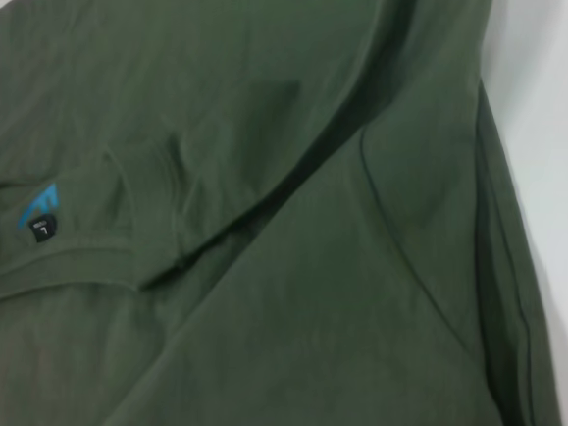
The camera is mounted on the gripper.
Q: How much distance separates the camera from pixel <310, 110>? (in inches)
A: 11.8 inches
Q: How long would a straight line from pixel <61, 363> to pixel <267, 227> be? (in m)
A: 0.126 metres
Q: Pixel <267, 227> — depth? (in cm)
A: 26.9 centimetres
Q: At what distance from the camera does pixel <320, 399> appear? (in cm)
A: 22.9 centimetres
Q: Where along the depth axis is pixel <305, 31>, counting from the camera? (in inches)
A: 13.0 inches
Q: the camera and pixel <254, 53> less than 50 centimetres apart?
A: Yes
